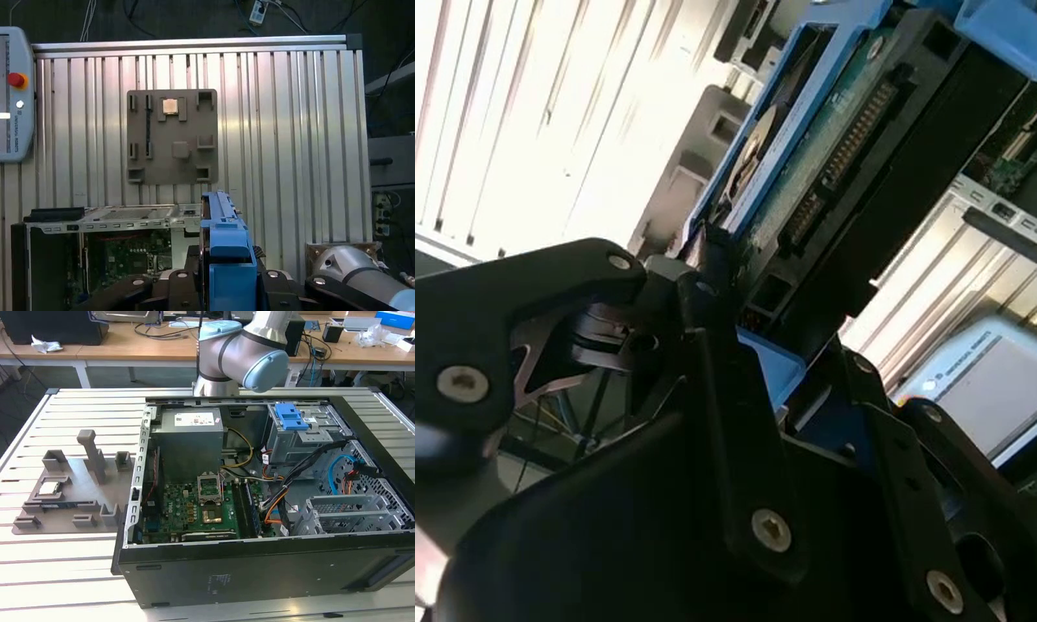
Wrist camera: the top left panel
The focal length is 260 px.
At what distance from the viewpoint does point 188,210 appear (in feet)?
1.81

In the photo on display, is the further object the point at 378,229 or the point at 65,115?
the point at 378,229

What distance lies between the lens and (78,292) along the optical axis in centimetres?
56.5

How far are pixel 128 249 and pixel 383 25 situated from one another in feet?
5.88

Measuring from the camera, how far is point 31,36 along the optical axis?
1.45m

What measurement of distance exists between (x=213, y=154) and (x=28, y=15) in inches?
62.27

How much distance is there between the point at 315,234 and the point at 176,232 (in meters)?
0.35

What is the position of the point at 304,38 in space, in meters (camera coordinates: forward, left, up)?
(0.605, -0.233, 0.286)

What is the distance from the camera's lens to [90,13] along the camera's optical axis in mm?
1454

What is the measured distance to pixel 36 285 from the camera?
0.43 meters

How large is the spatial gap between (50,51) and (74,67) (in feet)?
0.22

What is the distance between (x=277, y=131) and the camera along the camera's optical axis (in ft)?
1.96

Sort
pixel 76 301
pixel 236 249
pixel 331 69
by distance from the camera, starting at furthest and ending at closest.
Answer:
pixel 331 69 → pixel 76 301 → pixel 236 249

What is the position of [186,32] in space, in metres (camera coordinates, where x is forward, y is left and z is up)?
(1.451, 0.110, 0.723)

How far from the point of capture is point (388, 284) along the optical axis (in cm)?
43.9

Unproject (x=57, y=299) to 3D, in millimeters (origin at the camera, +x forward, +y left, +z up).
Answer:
(524, 307, -289)

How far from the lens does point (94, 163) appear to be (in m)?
0.59

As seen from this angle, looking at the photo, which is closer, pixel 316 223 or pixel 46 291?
pixel 46 291

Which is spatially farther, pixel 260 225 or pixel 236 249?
pixel 260 225

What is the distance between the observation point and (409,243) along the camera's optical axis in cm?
141.3

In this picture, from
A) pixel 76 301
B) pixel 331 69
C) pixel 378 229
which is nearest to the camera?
pixel 76 301

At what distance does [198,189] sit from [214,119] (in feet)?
0.54

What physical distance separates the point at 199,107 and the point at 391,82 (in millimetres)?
1161
